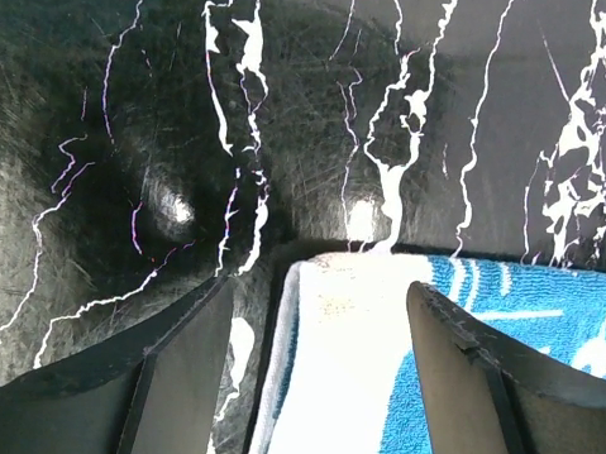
Measure the straight-line distance from point (x=454, y=41) to point (x=354, y=161).
(1) 2.5 centimetres
(2) 3.9 centimetres
(3) 6.0 centimetres
=> 3
Measure the straight-line distance from point (x=191, y=363) to point (x=171, y=120).
(1) 34.8 centimetres
(2) 12.4 centimetres
(3) 20.8 centimetres
(4) 7.4 centimetres
=> 4
Measure the straight-line distance from point (x=324, y=257) to point (x=439, y=42).
(1) 8.9 centimetres
(2) 4.6 centimetres
=> 1
In this image, which is closer: point (x=439, y=42) or point (x=191, y=363)?
(1) point (x=191, y=363)
(2) point (x=439, y=42)
=> 1
Can you tell if point (x=324, y=257) is more than 7 centimetres away from the camera?
(1) Yes
(2) No
=> 1
